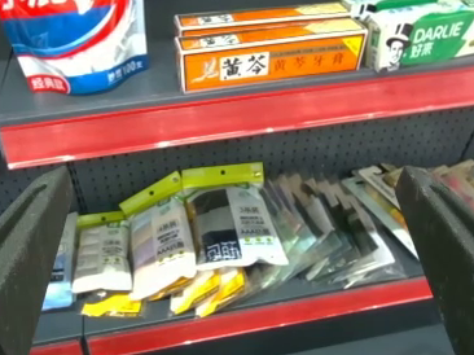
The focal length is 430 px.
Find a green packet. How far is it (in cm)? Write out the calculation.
Pixel: (435, 33)
Opposite edges: (459, 1), (468, 54)
Size in the image = √((468 − 459)² + (54 − 1)²) = 54 px
Physical size ≈ 5.8 cm
Depth = focal length × physical size / size in the image = 430 × 5.8 / 54 = 46.2 cm
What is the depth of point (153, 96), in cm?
42.5
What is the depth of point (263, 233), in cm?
72.1
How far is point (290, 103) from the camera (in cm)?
43.5
